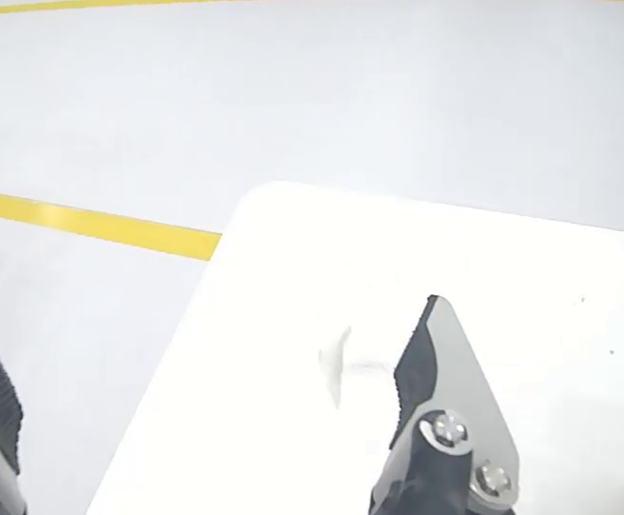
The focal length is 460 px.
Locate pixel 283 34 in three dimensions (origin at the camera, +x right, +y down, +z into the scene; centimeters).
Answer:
(-11.1, -89.9, 187.9)

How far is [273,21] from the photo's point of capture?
6.380ft

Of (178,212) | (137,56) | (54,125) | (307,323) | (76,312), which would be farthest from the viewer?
(137,56)

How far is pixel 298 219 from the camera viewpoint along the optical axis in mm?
555

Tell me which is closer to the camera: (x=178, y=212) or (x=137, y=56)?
(x=178, y=212)

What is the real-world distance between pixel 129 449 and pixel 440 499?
0.393 meters

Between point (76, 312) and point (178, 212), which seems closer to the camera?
point (76, 312)

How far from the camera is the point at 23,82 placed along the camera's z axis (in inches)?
73.07

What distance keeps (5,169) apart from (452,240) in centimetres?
166.5

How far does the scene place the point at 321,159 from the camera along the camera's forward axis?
1.463 metres

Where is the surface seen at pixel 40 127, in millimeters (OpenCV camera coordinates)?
(-1078, -539, 1653)

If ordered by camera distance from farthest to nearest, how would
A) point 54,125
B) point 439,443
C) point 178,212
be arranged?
point 54,125
point 178,212
point 439,443

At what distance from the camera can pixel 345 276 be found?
1.665 ft

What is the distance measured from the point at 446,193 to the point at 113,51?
1.559 m

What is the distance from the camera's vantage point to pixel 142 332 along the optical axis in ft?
3.711

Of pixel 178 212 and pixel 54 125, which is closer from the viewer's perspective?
pixel 178 212

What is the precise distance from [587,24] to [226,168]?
1350mm

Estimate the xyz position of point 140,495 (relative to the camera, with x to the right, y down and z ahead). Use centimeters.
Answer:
(-14.9, 21.4, 37.5)

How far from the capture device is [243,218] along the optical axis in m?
0.561

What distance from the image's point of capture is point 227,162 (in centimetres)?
148.2

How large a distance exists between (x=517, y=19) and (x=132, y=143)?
57.04 inches

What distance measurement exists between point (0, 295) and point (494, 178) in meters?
1.467

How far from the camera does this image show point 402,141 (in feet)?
4.892
